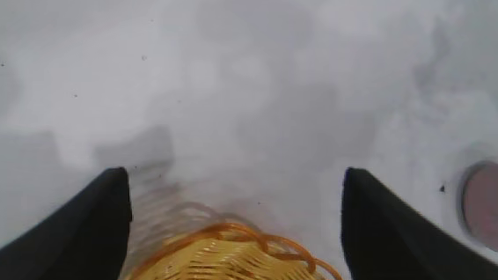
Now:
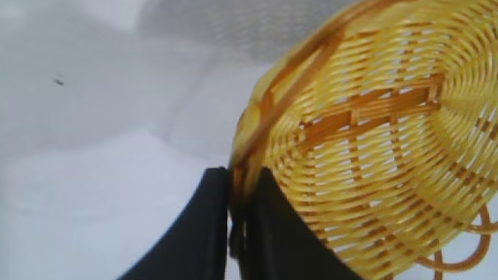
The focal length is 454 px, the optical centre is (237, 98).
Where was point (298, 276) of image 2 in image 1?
on the gripper
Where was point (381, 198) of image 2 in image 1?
out of view
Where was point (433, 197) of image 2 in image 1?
out of view
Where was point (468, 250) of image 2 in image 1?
out of view
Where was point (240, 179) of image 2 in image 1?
on the gripper
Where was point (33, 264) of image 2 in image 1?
out of view
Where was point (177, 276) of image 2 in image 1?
on the gripper
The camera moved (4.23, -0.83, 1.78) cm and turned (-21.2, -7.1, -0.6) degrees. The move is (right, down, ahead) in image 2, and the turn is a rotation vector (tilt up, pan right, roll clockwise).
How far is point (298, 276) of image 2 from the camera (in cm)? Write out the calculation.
Match in image 1: it moves with the camera, so can't triangulate
Depth ≈ 7.3 cm
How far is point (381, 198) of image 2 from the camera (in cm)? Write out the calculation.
Match in image 1: out of view, so can't triangulate
Depth ≈ 20.0 cm
